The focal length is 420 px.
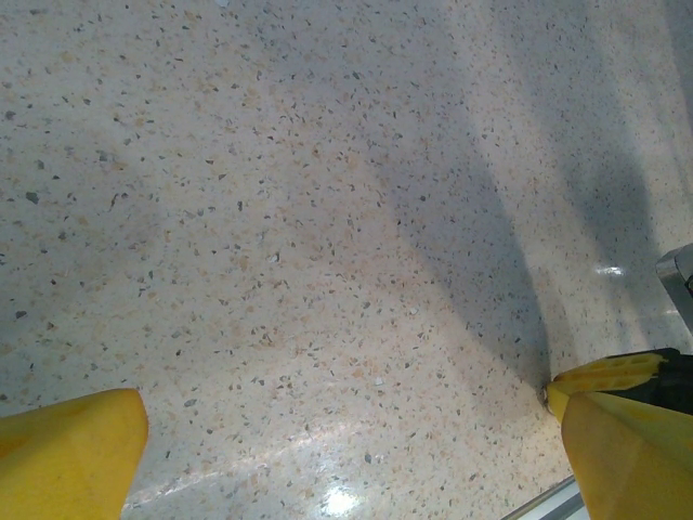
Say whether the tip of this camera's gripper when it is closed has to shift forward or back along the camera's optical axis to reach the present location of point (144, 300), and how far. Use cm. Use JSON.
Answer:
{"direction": "forward", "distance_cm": 6.6}

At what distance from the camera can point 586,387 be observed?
24.3cm

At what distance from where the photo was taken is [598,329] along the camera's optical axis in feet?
1.022

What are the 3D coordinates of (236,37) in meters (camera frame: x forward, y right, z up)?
(0.188, -0.049, 0.100)

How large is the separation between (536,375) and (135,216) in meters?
0.248

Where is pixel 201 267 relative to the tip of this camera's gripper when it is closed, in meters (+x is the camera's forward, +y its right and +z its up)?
(0.078, -0.060, 0.031)

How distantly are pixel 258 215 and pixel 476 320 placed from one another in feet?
0.467

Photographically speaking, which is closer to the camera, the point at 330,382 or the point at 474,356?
the point at 330,382

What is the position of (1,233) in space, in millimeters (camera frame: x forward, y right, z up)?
(139, -115, 9)

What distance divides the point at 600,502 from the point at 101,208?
0.562 ft

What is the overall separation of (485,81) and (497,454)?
0.762 feet

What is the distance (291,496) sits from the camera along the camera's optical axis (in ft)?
0.590

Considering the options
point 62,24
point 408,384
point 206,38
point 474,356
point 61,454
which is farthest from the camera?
point 474,356

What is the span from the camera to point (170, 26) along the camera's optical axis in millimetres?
174

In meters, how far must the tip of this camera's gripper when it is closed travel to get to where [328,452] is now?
0.112

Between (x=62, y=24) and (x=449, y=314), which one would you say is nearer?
(x=62, y=24)

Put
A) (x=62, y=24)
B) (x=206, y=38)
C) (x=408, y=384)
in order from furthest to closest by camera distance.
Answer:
1. (x=408, y=384)
2. (x=206, y=38)
3. (x=62, y=24)

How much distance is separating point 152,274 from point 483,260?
184 millimetres

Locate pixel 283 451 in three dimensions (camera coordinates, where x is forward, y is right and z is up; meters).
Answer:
(0.180, -0.027, -0.082)

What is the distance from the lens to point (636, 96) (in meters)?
0.381

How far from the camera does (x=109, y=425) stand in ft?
0.266

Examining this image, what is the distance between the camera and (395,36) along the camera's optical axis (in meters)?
0.238

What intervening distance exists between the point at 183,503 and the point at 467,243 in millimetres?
191

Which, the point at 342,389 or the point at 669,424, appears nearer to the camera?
the point at 669,424

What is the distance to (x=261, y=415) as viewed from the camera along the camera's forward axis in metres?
0.177

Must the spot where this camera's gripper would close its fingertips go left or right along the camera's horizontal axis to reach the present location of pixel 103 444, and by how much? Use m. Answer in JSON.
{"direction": "left", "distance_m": 0.047}

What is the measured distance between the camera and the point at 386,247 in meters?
0.219
